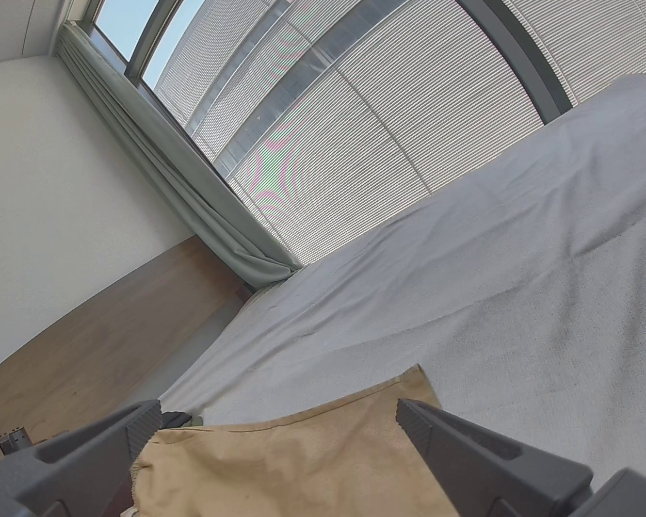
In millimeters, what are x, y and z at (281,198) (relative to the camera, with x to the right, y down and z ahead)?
(-194, -289, 1175)

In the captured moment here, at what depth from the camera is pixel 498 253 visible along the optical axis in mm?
351

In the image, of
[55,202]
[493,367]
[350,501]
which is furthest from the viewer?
[55,202]

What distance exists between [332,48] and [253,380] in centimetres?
120.7

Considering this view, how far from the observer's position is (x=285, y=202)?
3.862ft

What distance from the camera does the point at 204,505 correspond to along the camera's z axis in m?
0.196

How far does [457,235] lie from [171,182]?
1.246 m

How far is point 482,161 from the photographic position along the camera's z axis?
875mm

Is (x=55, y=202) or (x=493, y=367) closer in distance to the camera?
(x=493, y=367)

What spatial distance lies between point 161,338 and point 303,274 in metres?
0.674

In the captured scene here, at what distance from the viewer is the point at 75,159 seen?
885mm

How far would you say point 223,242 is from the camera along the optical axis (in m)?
1.183

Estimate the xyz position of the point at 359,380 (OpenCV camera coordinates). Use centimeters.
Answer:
(5.1, 15.7, 30.9)

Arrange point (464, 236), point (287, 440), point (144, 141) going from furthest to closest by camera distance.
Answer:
point (144, 141), point (464, 236), point (287, 440)

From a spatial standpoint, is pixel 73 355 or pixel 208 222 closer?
pixel 73 355

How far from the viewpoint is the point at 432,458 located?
0.218 ft

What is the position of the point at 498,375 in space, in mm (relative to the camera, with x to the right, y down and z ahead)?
(166, 102, 198)

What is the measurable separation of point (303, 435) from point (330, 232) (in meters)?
0.978

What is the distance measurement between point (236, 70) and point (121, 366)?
1.413 meters

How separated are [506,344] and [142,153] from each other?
5.165ft

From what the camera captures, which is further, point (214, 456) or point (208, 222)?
point (208, 222)

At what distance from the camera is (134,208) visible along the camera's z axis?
106.9 cm

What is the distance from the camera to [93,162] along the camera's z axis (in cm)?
96.4
